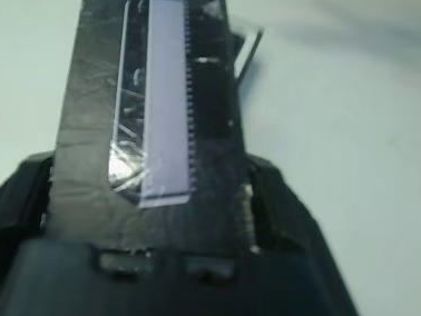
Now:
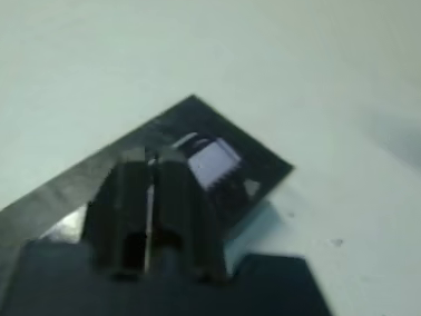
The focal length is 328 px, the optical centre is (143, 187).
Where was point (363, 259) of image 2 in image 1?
[296, 82]
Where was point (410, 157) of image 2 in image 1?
[297, 41]
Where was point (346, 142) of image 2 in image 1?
[268, 41]
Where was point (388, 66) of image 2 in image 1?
[269, 3]
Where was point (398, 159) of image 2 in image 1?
[292, 43]
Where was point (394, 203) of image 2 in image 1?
[298, 59]
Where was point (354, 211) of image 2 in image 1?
[284, 67]
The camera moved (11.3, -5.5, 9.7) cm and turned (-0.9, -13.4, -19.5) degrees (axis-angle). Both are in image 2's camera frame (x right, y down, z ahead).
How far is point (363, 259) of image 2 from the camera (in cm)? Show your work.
In image 1: (296, 82)
Lens distortion: small
Corrected for the turn = (296, 82) rotated by (0.9, 13.4, 19.5) degrees = (437, 140)
Disparity in y = 140 - 259 = -119 px
Pixels from centre = 140 - 187 = -47 px
Depth = (focal length · move down - pixels from centre · move ahead) / disparity = (328 · (-5.5) - (-47) · 9.7) / (-119) = (-1804 - (-455.9)) / (-119) = -1348.1 / (-119) = 11.3 cm
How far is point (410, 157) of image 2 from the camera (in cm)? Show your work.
In image 1: (297, 41)
Lens distortion: small
Corrected for the turn = (297, 41) rotated by (0.9, 13.4, 19.5) degrees = (457, 94)
Disparity in y = 94 - 157 = -63 px
Pixels from centre = 94 - 187 = -93 px
Depth = (focal length · move down - pixels from centre · move ahead) / disparity = (328 · (-5.5) - (-93) · 9.7) / (-63) = (-1804 - (-902.1)) / (-63) = -901.9 / (-63) = 14.3 cm
